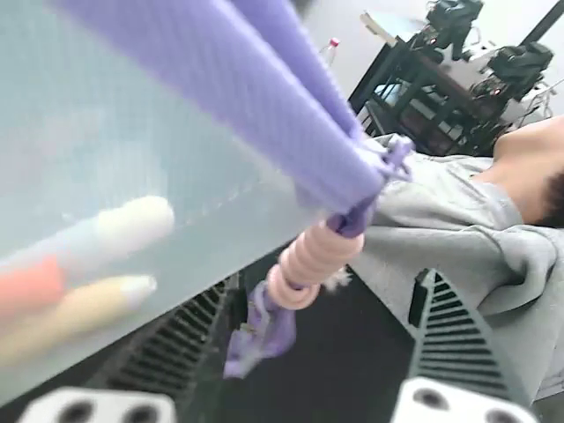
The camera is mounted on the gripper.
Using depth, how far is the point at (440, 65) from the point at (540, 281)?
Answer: ~86.9 cm
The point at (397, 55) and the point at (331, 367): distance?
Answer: ~97.3 cm
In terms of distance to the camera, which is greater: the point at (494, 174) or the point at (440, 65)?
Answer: the point at (440, 65)
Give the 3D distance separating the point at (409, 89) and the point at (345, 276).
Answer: ~84.9 cm
